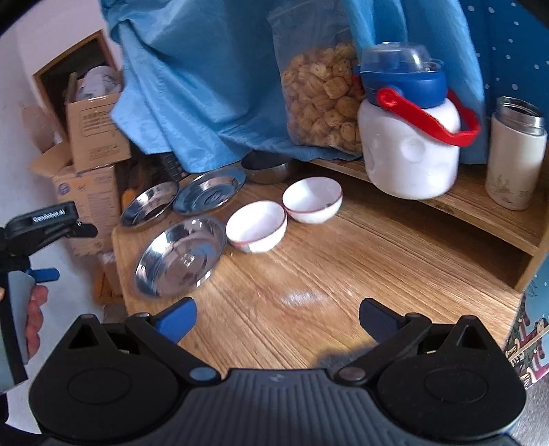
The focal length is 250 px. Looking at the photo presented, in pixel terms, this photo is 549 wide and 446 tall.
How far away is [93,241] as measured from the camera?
649 mm

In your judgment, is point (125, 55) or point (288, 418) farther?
point (125, 55)

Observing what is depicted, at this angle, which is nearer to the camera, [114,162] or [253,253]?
[253,253]

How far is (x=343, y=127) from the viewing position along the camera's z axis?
303mm

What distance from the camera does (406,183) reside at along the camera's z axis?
226 mm

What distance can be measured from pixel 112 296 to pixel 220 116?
77.1cm

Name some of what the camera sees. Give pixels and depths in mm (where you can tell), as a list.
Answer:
- raised shelf (480, 202): 207 mm
- steel-topped flask (516, 151)
- steel bowl (268, 168)
- wooden table (326, 261): 307 mm
- blue cloth (206, 69): 449 mm

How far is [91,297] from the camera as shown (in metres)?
1.309

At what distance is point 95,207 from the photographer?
59.8 cm

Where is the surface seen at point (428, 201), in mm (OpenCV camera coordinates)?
(165, -40, 242)

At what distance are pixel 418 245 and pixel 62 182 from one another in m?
0.826

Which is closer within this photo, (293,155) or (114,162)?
(293,155)

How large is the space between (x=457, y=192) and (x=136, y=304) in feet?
1.503

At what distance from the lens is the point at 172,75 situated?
0.462m

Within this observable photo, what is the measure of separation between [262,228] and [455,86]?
31.0 centimetres

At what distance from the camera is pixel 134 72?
43.2 cm

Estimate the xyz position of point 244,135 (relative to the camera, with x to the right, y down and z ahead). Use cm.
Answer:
(-7.4, -22.5, 52.1)

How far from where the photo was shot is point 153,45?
388 mm
